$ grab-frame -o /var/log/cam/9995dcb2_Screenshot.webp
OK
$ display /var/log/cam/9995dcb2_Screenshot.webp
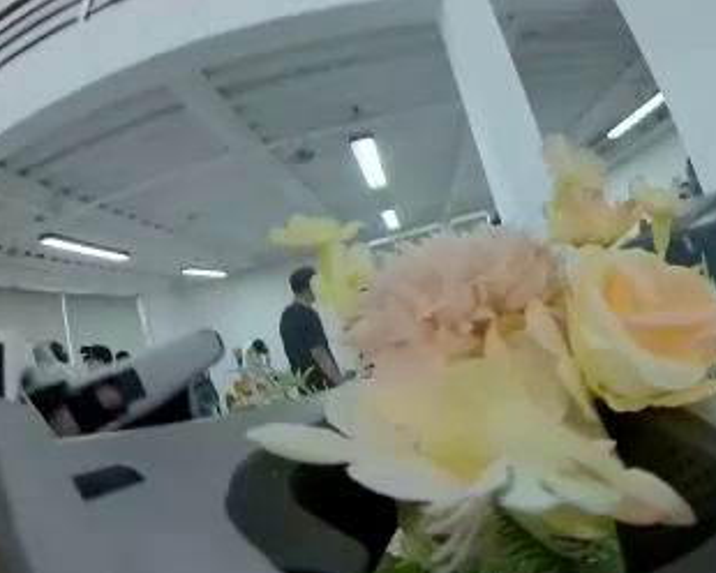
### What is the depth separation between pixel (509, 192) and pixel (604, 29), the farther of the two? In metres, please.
0.50

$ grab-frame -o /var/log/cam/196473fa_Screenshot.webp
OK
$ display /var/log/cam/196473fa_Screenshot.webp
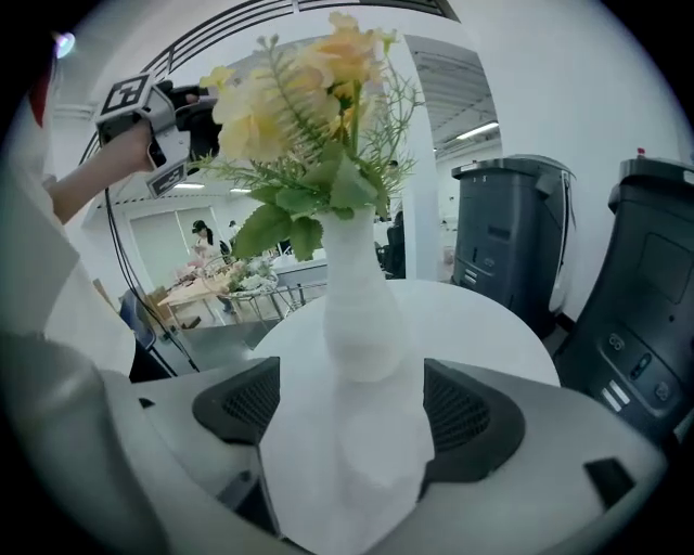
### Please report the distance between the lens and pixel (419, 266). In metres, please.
1.33

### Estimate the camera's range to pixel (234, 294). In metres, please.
1.00

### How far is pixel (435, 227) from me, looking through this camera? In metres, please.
1.18

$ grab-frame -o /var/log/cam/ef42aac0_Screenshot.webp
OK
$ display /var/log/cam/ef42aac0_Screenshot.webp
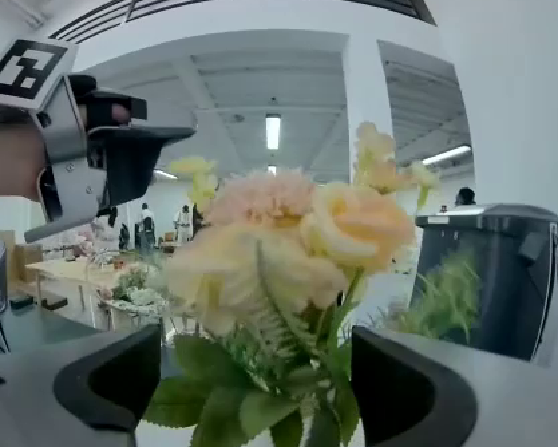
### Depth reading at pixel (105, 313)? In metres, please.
1.93

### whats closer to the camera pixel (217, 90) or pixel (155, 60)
pixel (155, 60)

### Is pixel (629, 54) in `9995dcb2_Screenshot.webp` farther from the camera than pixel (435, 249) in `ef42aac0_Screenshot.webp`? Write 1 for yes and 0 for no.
1

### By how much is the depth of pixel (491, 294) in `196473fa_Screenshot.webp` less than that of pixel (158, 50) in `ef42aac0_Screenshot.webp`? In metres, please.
0.48

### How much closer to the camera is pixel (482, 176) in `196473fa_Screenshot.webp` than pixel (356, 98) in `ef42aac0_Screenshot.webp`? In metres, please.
0.65

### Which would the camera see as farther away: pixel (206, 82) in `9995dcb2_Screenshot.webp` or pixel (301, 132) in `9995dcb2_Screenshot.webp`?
pixel (301, 132) in `9995dcb2_Screenshot.webp`

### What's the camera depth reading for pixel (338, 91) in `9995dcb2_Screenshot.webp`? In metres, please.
2.37

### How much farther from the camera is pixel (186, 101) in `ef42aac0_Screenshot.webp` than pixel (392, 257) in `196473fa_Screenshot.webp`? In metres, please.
0.63

